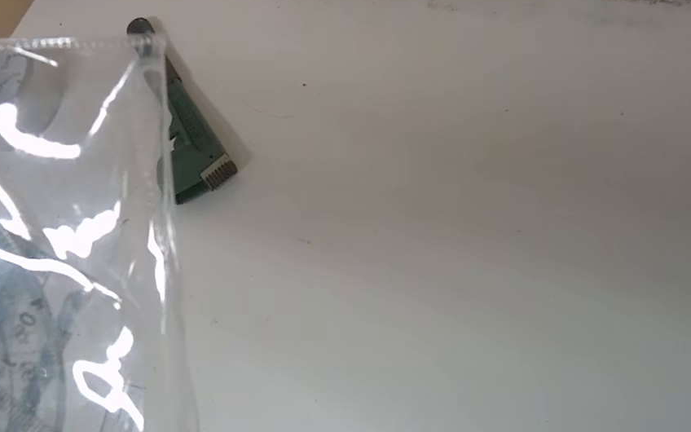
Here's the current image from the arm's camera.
The camera sees the surface at <457, 211> at a depth of 0.39 m.
Seen from the camera, the surface at <443, 81> lies at a depth of 0.43 m.
From the camera's viewpoint, the closer of the surface at <261, 64> and the surface at <590, 118> is the surface at <590, 118>.
Of the pair the surface at <232, 46> and the surface at <46, 10>, the one farther out is the surface at <46, 10>.
The surface at <590, 118> and the surface at <443, 81> are 0.09 m apart.
The camera's distance to the surface at <230, 6> comes out to 0.52 m.
